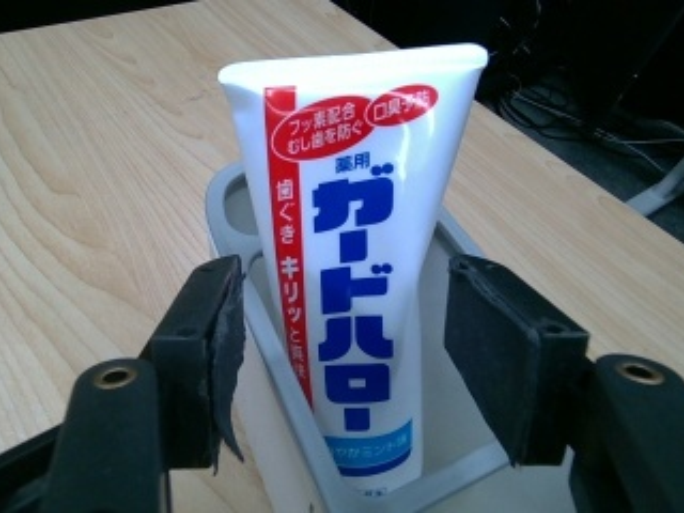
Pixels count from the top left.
Straight-line distance, the white toothpaste tube at <349, 257> to the surface at <189, 447> (metres)? 0.045
What's the camera depth reading for the surface at <340, 437> (metres)? 0.113
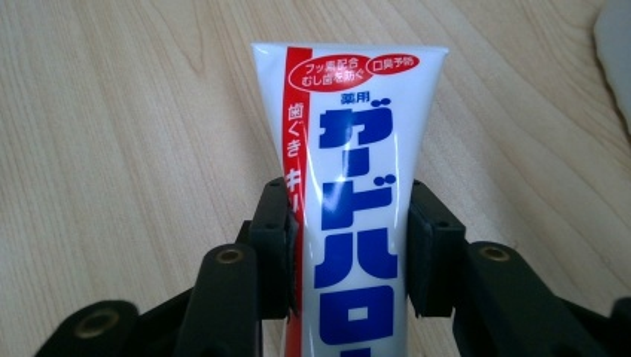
Straight-line distance, the white toothpaste tube at <356, 185> to the surface at <72, 31> (metres)? 0.152
What's the camera depth reading for the white toothpaste tube at <356, 185> (metres)? 0.080
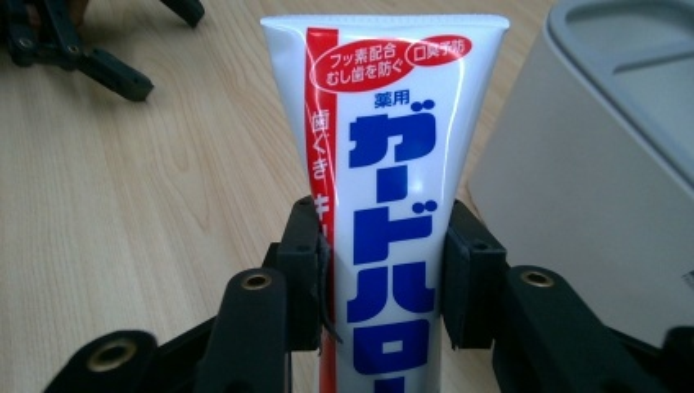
Straight-line distance, the surface at <514, 40> to the white toothpaste tube at <385, 189> (metres)? 0.304
What's the camera depth reading for the surface at <491, 249> (metres)? 0.073
